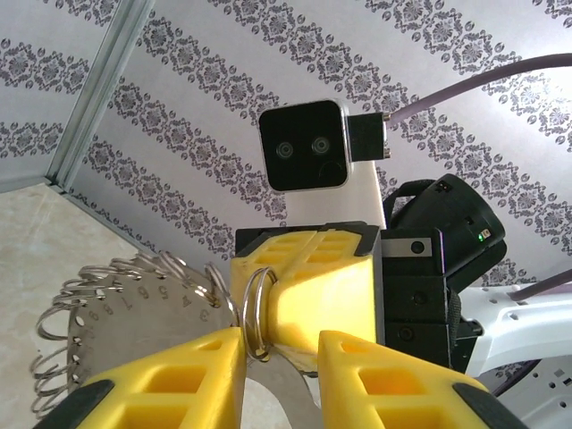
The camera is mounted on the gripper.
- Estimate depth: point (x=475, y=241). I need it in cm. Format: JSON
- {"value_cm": 21.7}
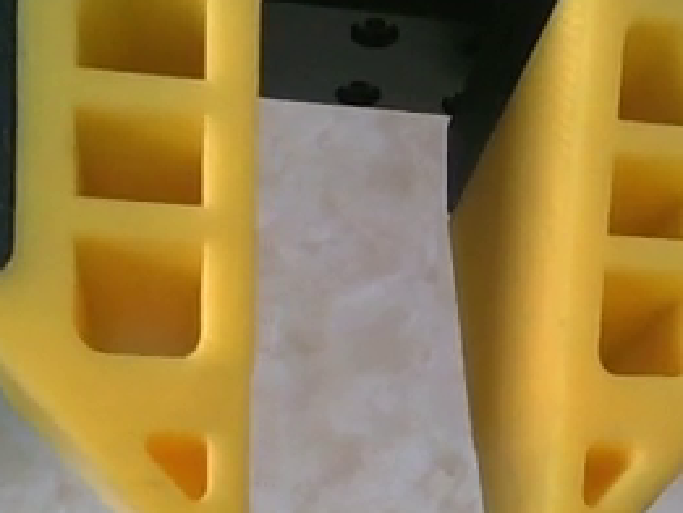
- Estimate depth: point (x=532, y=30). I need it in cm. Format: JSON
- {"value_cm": 11.5}
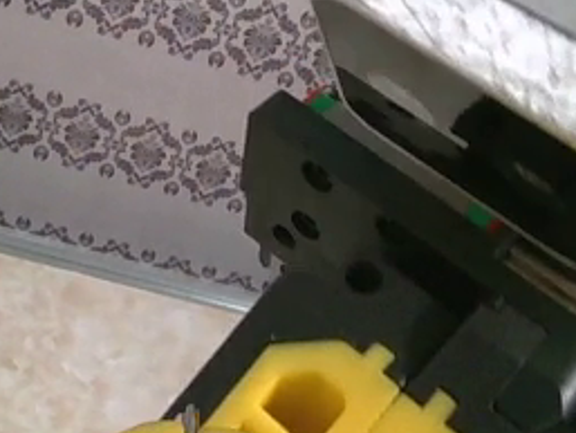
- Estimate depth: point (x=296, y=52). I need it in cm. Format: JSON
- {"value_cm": 71.9}
